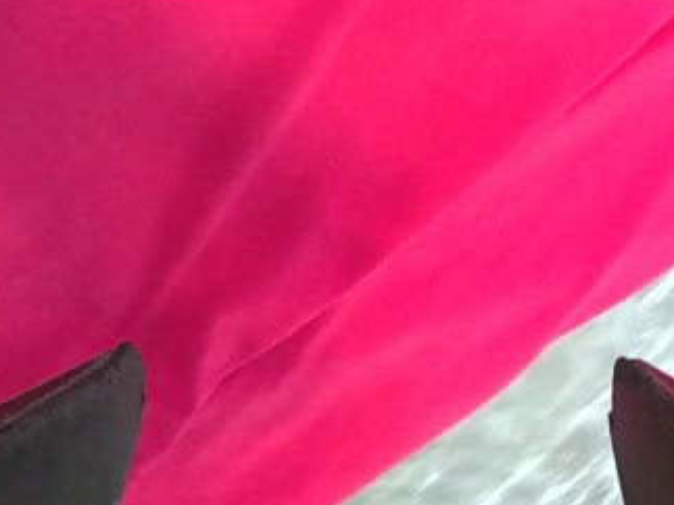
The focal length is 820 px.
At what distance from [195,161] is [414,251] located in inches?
2.94

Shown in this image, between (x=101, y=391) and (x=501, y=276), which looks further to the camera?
(x=501, y=276)

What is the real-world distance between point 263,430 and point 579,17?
0.160m

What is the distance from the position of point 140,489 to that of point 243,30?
0.453ft

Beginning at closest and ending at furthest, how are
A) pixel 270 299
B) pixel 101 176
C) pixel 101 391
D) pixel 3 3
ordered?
pixel 101 391 < pixel 3 3 < pixel 101 176 < pixel 270 299

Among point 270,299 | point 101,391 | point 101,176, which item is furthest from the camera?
point 270,299

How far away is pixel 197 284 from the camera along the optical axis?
22.7 centimetres

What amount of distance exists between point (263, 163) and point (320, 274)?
36mm

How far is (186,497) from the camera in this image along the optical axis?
258 mm

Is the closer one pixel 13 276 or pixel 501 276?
pixel 13 276

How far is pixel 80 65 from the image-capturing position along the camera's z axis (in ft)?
0.628

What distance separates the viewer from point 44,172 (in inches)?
7.78

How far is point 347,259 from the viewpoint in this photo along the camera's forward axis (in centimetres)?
23.8

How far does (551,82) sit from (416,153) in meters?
0.048

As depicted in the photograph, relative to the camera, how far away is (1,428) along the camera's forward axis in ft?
0.348

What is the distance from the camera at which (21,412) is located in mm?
113

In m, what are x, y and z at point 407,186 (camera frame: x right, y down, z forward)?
(0.021, -0.019, 0.240)

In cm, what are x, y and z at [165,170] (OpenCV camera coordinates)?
(-4.3, -2.1, 21.1)

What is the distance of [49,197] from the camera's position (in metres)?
0.200

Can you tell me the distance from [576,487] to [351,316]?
16.3 centimetres

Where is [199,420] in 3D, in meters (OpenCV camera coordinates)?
(-0.041, 0.050, 0.247)

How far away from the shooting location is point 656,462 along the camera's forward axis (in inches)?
4.60

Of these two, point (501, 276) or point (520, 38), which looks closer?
point (520, 38)
